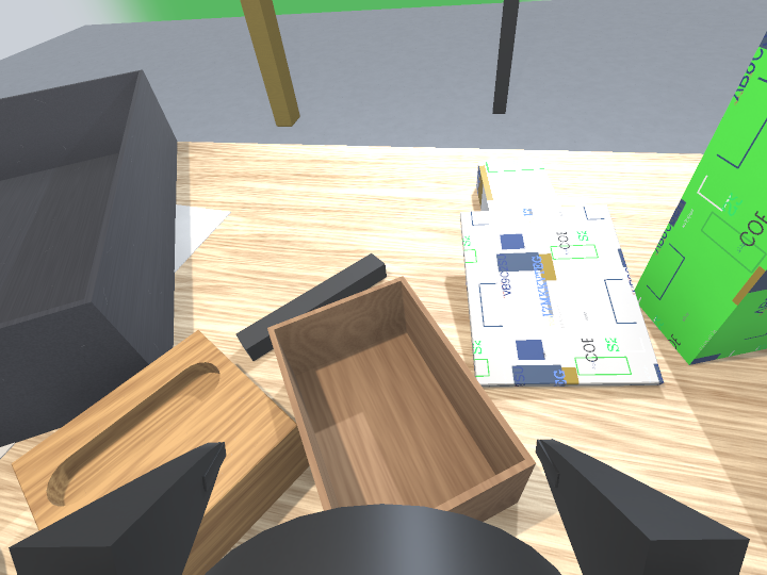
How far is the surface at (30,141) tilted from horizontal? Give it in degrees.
90°
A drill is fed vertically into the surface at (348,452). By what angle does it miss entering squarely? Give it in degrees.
0°
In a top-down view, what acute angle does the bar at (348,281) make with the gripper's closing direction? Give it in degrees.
38°
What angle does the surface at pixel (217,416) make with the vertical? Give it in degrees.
90°
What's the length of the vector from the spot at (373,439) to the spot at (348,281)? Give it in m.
0.107 meters
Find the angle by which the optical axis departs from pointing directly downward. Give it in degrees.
44°
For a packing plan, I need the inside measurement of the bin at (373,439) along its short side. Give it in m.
0.072 meters
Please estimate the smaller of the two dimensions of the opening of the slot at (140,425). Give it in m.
0.023 meters
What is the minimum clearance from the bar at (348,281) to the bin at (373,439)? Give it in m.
0.026 meters
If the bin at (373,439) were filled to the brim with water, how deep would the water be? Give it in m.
0.044 meters
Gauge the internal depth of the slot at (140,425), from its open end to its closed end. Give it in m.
0.010 meters
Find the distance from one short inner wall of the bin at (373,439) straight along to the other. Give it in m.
0.108 meters
